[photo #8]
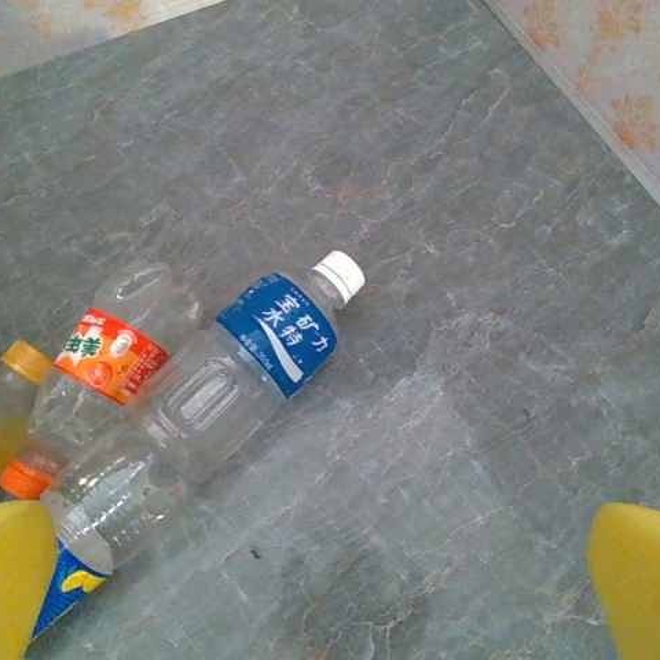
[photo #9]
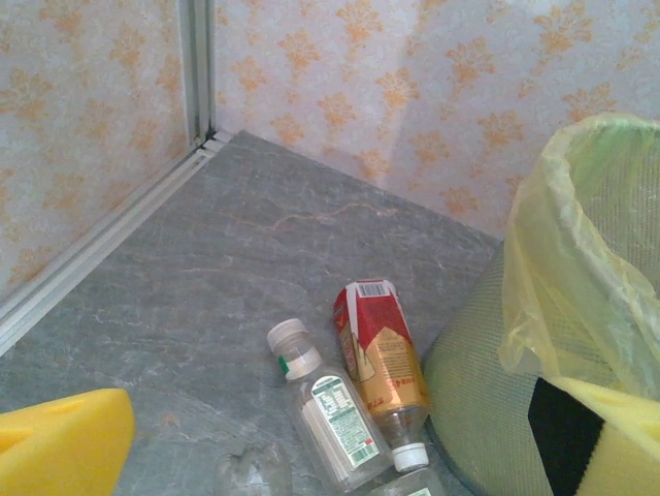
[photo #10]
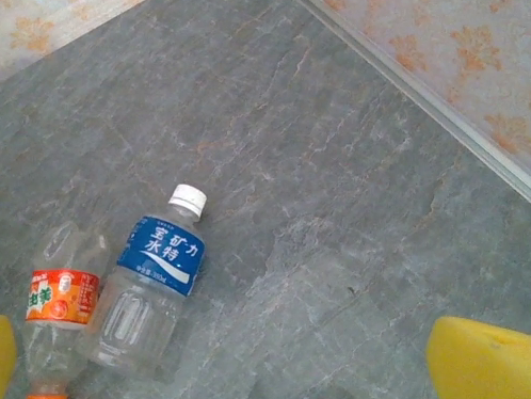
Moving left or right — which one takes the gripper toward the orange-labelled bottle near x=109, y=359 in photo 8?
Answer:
left
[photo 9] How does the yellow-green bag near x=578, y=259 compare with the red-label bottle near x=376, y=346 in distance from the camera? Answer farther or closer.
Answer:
closer
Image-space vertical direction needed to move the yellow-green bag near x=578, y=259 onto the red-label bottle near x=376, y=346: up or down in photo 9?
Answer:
down
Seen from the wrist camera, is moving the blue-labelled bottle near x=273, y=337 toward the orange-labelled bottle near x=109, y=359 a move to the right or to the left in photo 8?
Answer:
left
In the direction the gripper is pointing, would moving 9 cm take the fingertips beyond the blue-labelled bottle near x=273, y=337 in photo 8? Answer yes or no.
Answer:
no
